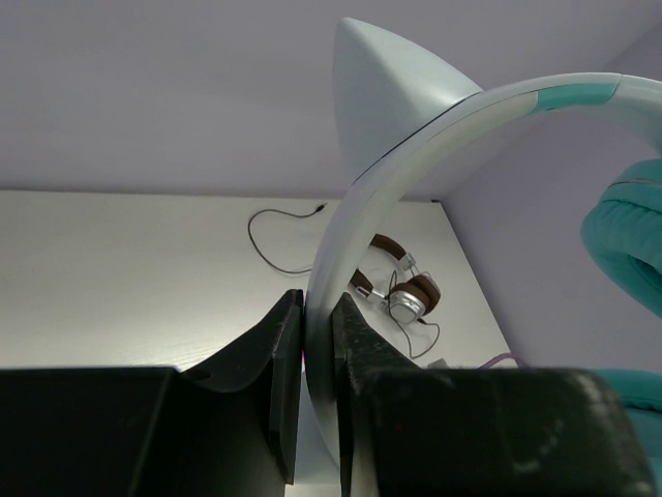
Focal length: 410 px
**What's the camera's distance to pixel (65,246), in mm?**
541mm

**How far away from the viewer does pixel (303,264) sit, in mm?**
736mm

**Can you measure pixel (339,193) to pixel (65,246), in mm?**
501mm

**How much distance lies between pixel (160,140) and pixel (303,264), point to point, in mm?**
312mm

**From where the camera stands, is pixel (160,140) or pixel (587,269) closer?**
pixel (160,140)

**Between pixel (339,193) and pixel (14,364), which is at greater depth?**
pixel (339,193)

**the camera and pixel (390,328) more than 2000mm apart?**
no

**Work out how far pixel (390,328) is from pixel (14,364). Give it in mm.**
565mm

